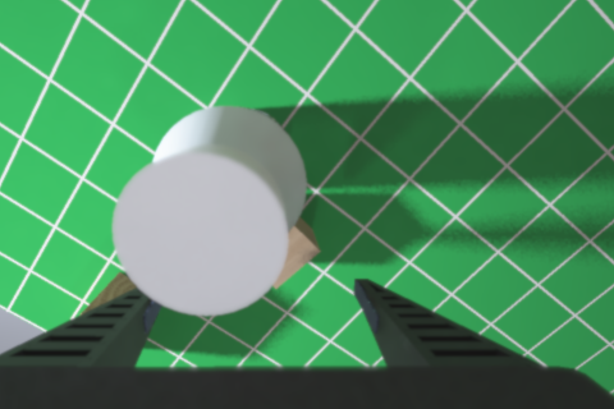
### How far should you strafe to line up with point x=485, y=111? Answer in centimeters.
Roughly 12.0 cm to the right.

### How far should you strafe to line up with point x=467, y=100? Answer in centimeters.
Roughly 10.9 cm to the right.

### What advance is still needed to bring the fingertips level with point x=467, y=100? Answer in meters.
Approximately 0.056 m.

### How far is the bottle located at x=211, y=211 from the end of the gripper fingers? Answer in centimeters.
Distance is 8.8 cm.

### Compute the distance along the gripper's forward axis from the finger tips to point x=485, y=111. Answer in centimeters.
Roughly 5.6 cm.

